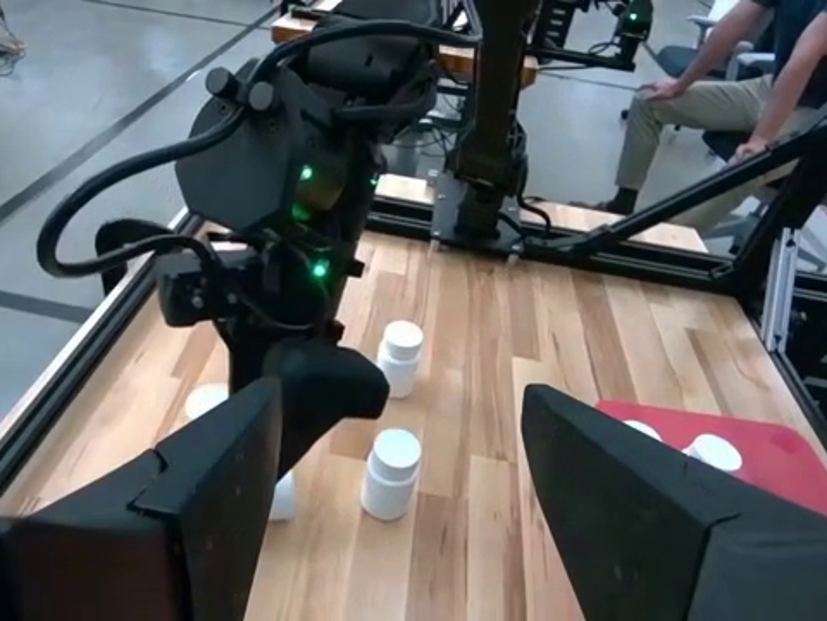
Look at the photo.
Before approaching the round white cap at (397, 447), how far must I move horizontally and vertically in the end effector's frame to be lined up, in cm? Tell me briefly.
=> It's 1.6 cm to the right and 18.0 cm down.
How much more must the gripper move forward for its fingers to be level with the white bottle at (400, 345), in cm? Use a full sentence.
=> Depth-wise, along the approach, the white bottle at (400, 345) lies in front of the fingers by 37.1 cm.
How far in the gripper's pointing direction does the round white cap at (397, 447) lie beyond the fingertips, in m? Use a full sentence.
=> Moving straight along its axis, the tool tip reaches the level of the round white cap at (397, 447) after 0.263 m.
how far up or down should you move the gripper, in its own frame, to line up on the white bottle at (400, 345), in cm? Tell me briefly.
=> Move 14.4 cm down.
